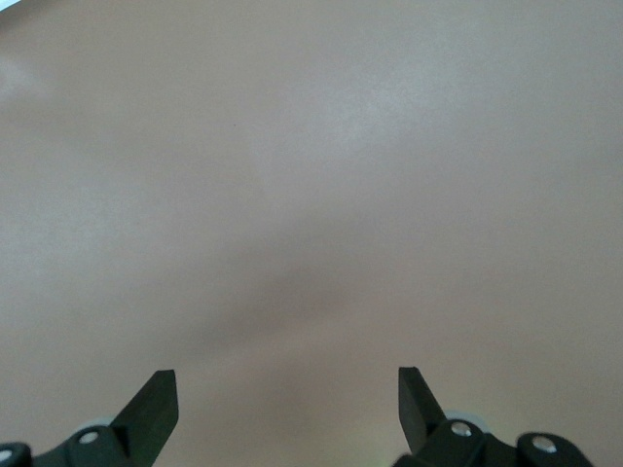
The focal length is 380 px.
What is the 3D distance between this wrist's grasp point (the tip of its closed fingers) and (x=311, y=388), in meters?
0.550

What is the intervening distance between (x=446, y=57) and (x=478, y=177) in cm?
18.9

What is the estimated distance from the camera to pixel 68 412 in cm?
70.0

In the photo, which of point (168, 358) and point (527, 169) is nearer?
point (527, 169)

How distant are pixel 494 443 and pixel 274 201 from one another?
53.7 cm

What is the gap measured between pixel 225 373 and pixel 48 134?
50.3cm

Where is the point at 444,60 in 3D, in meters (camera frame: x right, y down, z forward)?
(0.197, -0.263, 0.565)

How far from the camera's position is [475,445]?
99 mm

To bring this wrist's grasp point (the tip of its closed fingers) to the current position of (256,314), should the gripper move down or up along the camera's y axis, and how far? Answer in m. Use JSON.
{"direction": "down", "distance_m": 0.078}

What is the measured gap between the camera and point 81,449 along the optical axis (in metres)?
0.100

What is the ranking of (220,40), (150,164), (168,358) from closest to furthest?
(220,40) < (150,164) < (168,358)

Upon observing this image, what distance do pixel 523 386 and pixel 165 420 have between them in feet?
2.255

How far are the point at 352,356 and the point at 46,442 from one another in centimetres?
61.0

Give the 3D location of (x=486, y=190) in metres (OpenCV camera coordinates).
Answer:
(0.273, -0.071, 0.595)

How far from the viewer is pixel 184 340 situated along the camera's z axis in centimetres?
66.7

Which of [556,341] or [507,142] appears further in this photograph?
[556,341]

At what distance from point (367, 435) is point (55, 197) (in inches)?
27.05

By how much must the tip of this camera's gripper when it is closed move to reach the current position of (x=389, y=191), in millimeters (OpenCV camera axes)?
(132, -130, 440)

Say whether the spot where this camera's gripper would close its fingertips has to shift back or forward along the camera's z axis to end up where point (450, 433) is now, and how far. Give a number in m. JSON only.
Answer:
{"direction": "back", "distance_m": 0.058}

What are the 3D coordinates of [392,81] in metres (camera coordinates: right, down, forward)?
(0.121, -0.235, 0.574)

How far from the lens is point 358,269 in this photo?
2.063ft

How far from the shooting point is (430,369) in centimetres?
65.2

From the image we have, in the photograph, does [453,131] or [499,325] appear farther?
[499,325]

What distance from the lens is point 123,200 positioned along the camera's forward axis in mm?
629

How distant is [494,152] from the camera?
584mm

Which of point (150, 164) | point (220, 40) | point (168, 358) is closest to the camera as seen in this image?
point (220, 40)

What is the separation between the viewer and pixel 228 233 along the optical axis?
24.79 inches
